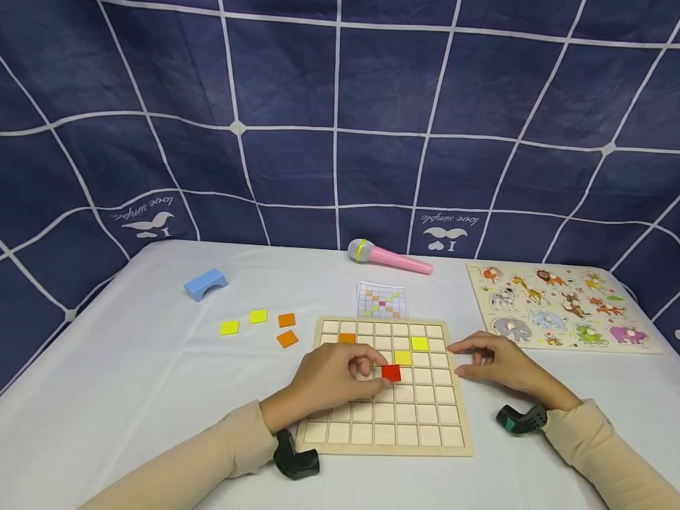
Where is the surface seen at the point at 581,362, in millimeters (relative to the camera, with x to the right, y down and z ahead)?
(389, 192, 485)

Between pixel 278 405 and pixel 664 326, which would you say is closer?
pixel 278 405

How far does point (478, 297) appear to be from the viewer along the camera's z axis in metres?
0.593

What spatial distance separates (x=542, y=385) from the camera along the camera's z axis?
39.7 cm

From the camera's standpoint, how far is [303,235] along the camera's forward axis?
70.0 centimetres

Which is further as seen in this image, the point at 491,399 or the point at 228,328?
the point at 228,328

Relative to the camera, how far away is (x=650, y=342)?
508 mm

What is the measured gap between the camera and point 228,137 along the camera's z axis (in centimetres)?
53.6

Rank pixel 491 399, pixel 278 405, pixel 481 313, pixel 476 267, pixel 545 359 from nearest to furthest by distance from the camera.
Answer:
pixel 278 405
pixel 491 399
pixel 545 359
pixel 481 313
pixel 476 267

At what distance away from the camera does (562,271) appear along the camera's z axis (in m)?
0.651

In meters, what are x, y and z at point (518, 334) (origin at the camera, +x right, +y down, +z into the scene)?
(0.304, 0.151, 0.526)

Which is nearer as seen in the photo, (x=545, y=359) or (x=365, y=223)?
(x=545, y=359)

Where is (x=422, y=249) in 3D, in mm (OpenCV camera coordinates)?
(182, -14, 700)

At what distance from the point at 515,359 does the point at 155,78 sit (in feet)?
2.210

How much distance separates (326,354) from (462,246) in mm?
419

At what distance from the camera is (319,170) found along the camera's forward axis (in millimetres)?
590

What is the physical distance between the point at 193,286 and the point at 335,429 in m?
0.355

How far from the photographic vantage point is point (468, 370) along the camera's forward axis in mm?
459

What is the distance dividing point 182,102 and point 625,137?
69.3 centimetres

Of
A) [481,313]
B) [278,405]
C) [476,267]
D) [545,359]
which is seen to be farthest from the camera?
[476,267]

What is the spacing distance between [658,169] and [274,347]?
2.360ft

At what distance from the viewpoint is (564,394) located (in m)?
0.382

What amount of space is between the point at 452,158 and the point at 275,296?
41.6 cm
